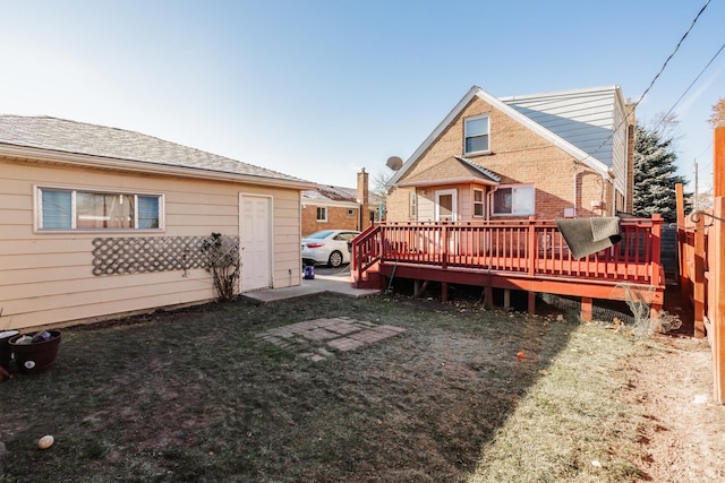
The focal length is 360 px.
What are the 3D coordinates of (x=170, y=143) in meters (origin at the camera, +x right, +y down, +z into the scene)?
(-4.80, -2.47, 9.02)

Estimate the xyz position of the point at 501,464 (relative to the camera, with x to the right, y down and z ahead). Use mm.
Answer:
(945, 1519, 2453)

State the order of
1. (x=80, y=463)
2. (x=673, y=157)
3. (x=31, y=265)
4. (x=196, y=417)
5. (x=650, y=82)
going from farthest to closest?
(x=673, y=157) → (x=650, y=82) → (x=31, y=265) → (x=196, y=417) → (x=80, y=463)

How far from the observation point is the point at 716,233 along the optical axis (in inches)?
133

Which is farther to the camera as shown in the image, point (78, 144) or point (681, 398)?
point (78, 144)

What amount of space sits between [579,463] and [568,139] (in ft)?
41.3

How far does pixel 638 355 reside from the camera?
4.72 m

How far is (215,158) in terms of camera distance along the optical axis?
875cm

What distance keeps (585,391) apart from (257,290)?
7.00 meters

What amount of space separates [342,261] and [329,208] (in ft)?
29.7

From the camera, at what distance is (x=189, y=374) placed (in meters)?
3.97

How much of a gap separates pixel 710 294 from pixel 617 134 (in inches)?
436

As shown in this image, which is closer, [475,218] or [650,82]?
[650,82]

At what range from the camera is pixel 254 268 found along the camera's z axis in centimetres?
869

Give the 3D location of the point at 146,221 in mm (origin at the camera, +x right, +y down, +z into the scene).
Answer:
(-4107, -388, 6859)

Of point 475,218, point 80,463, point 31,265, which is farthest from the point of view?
point 475,218

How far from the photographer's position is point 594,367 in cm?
430

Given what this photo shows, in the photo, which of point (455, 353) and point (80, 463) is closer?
point (80, 463)

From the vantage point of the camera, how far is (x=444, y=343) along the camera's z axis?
519 centimetres

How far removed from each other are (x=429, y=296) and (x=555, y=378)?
4758 mm

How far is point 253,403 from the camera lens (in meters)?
3.31

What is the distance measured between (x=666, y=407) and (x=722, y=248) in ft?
5.07

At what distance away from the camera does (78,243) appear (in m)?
6.00
